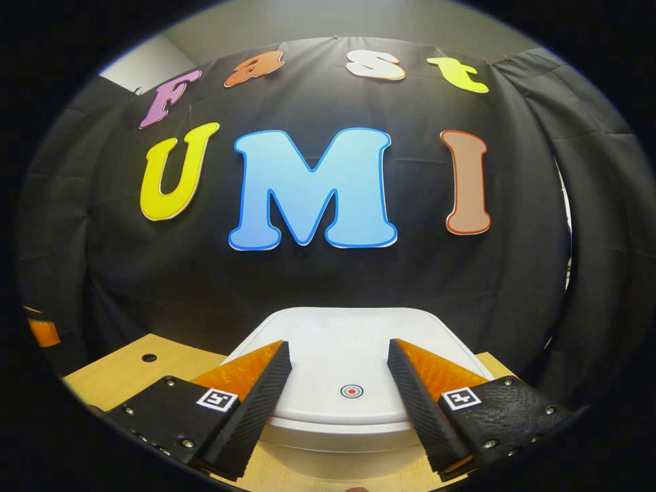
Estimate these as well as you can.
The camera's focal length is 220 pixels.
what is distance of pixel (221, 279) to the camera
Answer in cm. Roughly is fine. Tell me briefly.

Looks like 47 cm.

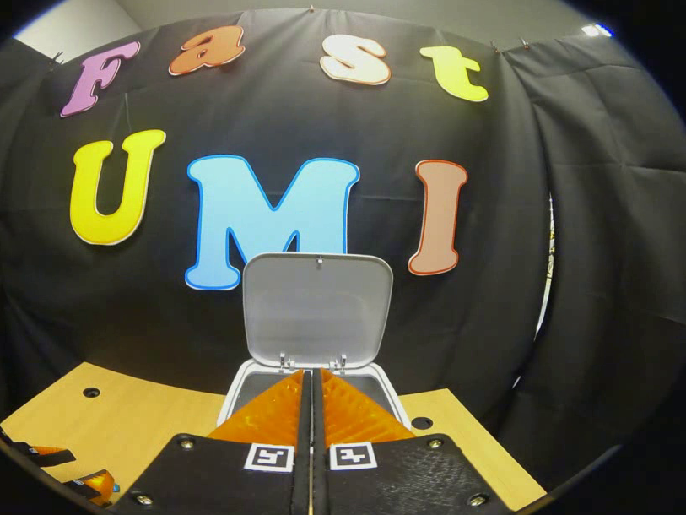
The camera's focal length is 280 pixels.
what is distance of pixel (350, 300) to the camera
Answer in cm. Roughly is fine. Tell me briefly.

Looks like 34 cm.

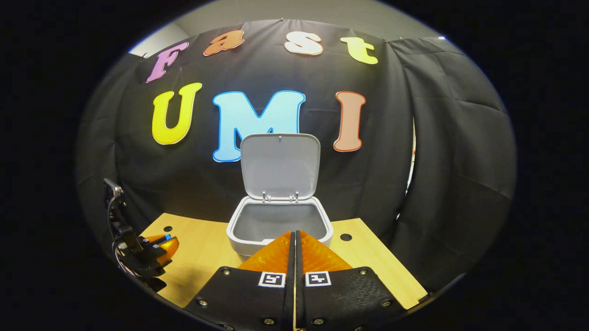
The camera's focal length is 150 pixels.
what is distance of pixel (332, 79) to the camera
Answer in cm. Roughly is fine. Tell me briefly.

Looks like 52 cm.

